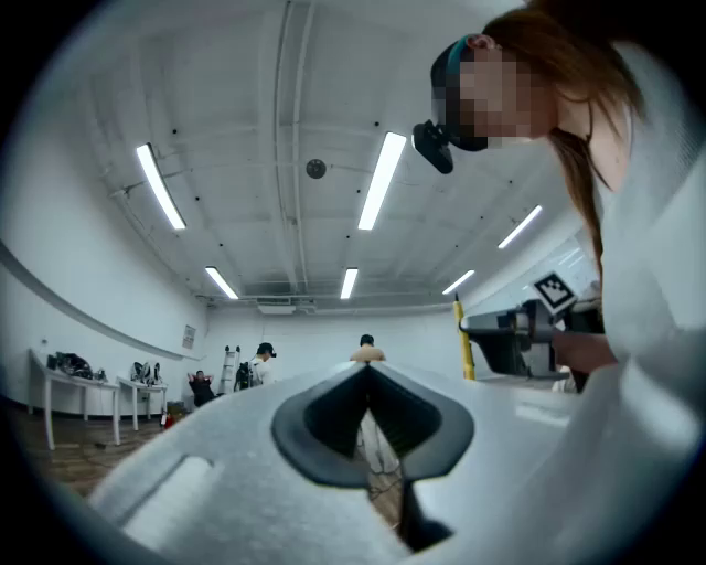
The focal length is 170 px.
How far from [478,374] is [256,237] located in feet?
21.465

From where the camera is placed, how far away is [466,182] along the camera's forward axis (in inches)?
89.84

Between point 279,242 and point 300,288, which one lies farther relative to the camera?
point 300,288

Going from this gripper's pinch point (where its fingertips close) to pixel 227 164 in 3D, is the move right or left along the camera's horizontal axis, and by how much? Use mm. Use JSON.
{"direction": "left", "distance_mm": 1571}

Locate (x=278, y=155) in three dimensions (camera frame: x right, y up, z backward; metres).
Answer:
(-0.882, 1.397, -1.491)

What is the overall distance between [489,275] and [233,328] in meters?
6.951

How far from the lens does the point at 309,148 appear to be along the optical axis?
164.1cm

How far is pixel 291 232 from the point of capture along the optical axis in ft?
8.810

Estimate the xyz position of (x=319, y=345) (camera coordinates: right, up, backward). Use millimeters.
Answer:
(-942, -1614, -3867)

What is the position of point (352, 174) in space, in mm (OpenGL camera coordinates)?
(-74, 1450, -2062)

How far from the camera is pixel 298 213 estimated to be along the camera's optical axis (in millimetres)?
2280

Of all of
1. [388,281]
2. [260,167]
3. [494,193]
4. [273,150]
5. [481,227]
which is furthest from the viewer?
[388,281]

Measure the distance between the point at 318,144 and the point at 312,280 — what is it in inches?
120.90

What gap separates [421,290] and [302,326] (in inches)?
132.48

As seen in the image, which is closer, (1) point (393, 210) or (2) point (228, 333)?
(1) point (393, 210)

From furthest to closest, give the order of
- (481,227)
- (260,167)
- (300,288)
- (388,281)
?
(388,281), (300,288), (481,227), (260,167)

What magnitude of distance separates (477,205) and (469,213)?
0.734 feet

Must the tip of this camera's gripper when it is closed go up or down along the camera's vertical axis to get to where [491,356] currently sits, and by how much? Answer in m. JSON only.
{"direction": "down", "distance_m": 0.072}

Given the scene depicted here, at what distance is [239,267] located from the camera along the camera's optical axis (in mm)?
3091

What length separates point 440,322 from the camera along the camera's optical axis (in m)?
4.941

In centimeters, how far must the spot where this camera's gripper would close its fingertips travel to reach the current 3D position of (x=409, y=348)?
480.2

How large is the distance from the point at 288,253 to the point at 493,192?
405.4cm

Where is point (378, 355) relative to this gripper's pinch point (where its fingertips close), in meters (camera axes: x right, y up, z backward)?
(0.220, -0.765, -1.589)

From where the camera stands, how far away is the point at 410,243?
3.520m

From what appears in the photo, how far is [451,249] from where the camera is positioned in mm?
3902

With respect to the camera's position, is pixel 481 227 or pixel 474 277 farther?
pixel 474 277

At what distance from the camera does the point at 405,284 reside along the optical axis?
4881 millimetres
